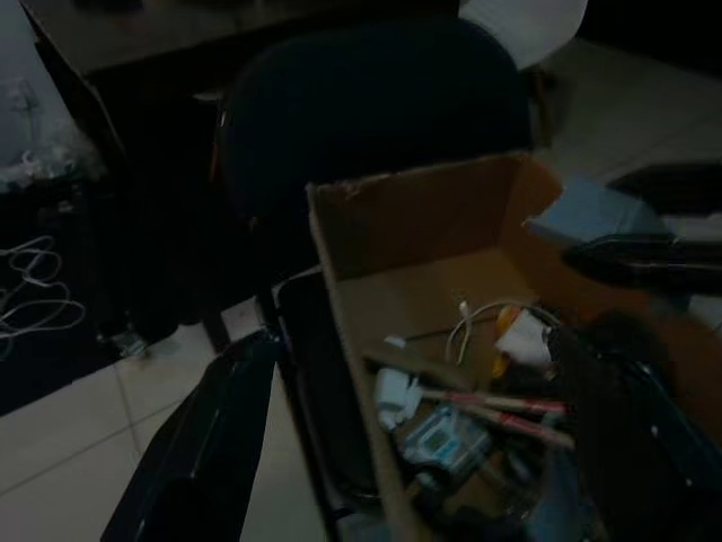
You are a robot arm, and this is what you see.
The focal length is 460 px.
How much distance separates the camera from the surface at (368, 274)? About 28.3 in.
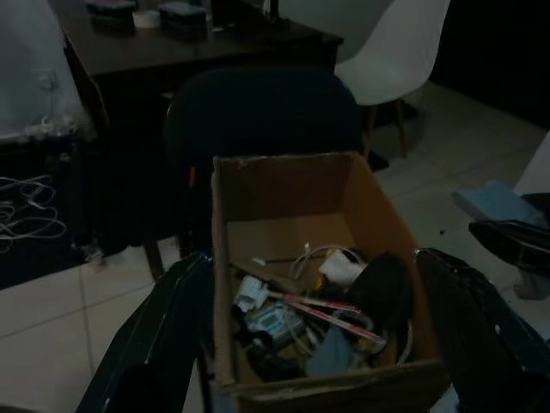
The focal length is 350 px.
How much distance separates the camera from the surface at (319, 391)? About 15.8 in.
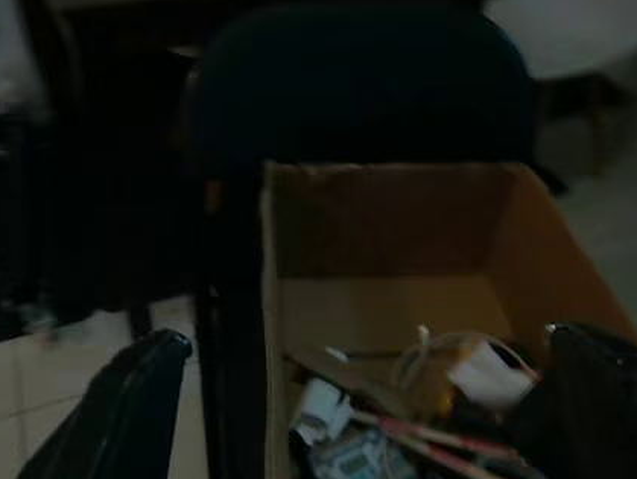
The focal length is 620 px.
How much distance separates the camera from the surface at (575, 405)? About 3.9 in.
